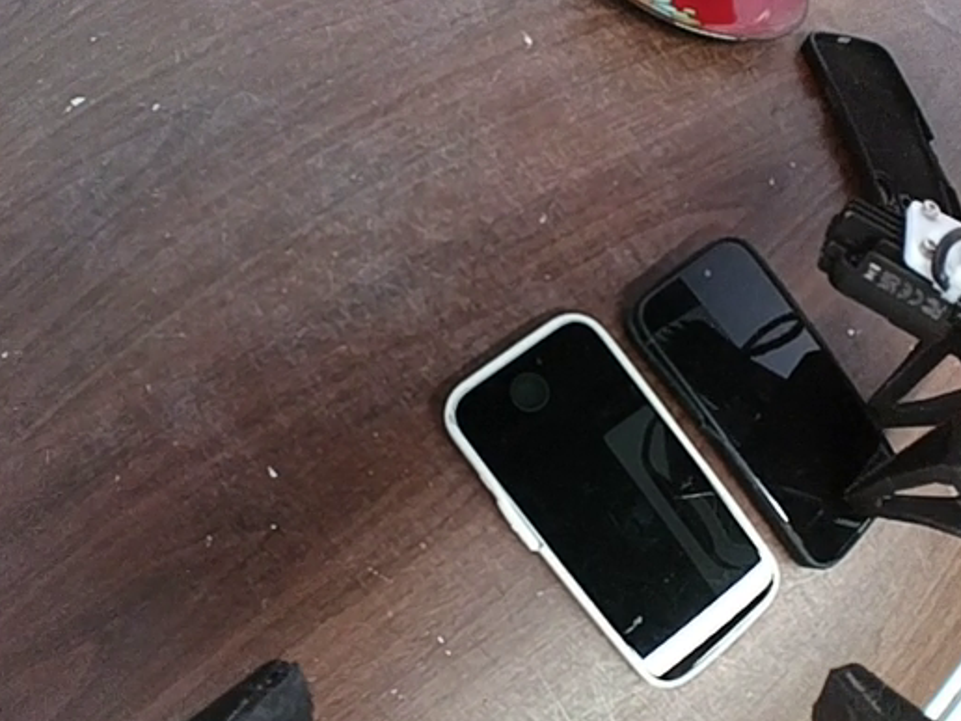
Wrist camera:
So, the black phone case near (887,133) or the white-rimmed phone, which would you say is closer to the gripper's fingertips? white-rimmed phone
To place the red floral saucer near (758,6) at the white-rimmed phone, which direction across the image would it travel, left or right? left
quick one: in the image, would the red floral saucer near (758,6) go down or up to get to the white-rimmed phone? down
